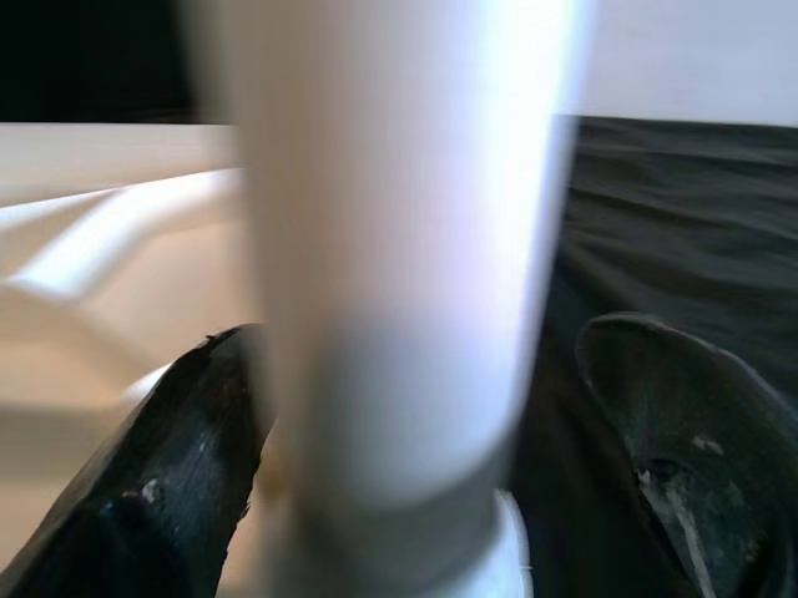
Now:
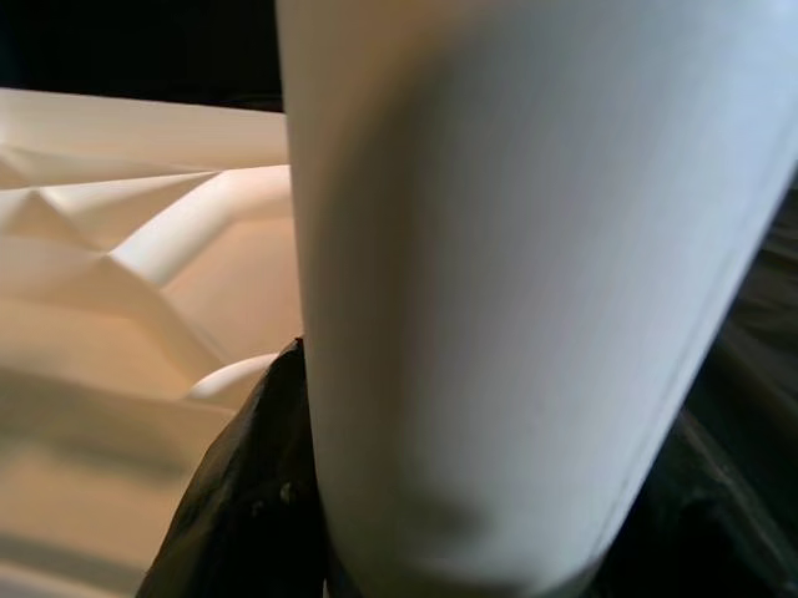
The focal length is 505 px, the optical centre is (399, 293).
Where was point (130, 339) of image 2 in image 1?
[50, 359]
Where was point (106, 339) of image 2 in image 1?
[24, 362]
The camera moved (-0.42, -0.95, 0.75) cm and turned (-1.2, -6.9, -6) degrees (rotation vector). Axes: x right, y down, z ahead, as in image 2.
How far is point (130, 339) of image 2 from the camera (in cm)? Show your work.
In image 1: (50, 359)
Lens distortion: small
With the camera's turn undone = (50, 359) rotated by (1.2, 6.9, 6) degrees = (130, 313)
Shift in y = 313 - 339 = -26 px
Pixels from centre = 313 - 293 = 20 px
Depth = (focal length × move down - pixels from centre × move ahead) / shift = (505 × (-0.95) - 20 × 0.75) / (-26) = (-479.75 - 15) / (-26) = -494.75 / (-26) = 19.0 cm
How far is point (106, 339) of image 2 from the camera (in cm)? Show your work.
In image 1: (24, 362)
Lens distortion: small
With the camera's turn undone = (24, 362) rotated by (1.2, 6.9, 6) degrees = (107, 313)
Shift in y = 313 - 339 = -26 px
Pixels from centre = 313 - 293 = 20 px
Depth = (focal length × move down - pixels from centre × move ahead) / shift = (505 × (-0.95) - 20 × 0.75) / (-26) = (-479.75 - 15) / (-26) = -494.75 / (-26) = 19.0 cm
